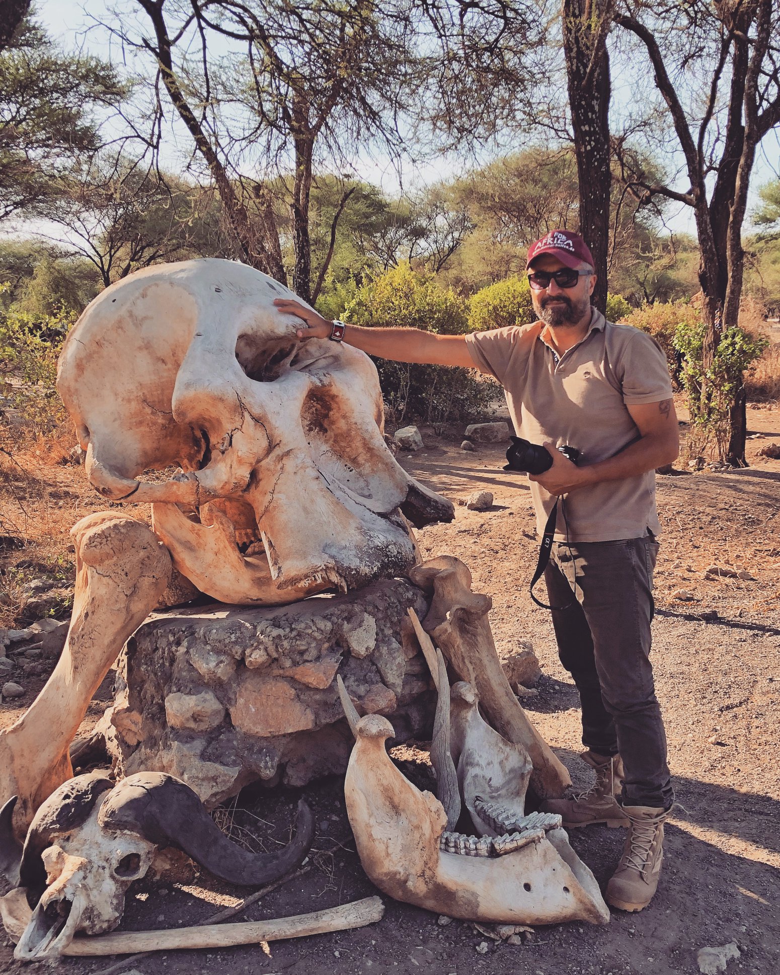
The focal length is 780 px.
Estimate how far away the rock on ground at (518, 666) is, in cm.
423.8
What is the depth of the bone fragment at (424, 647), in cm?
277.5
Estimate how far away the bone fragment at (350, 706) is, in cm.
252.7
